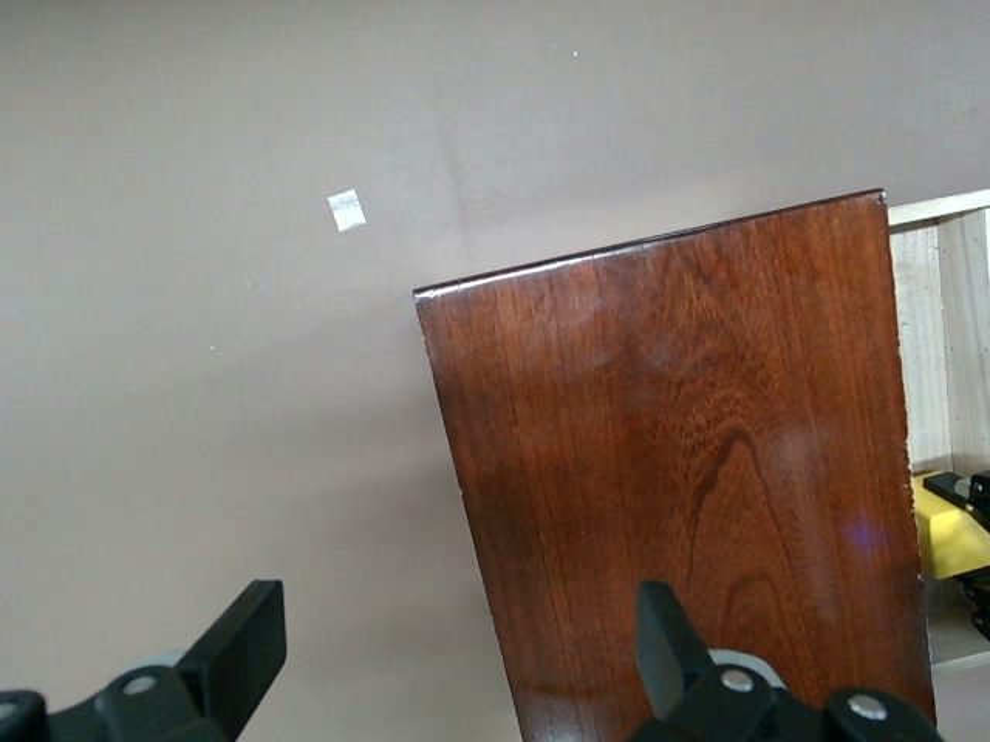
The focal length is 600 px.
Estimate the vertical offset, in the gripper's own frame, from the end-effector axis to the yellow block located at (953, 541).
down by 2.7 in
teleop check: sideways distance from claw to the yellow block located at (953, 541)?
right by 12.3 in
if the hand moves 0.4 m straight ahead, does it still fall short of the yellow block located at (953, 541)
no
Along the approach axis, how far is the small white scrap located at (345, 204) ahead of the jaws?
14.0 in
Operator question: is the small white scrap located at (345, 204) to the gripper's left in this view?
yes
